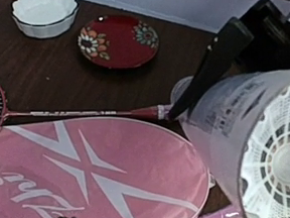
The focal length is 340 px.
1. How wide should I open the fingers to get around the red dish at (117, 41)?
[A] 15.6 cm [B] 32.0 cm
A
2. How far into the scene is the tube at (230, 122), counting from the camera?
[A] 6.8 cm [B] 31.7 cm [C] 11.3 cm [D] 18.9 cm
C
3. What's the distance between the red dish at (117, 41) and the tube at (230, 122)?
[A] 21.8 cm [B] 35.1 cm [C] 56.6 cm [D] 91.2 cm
C
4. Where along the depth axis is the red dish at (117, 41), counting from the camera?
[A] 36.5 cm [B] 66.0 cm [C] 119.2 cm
B
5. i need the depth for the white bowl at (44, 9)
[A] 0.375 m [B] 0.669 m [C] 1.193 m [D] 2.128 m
B
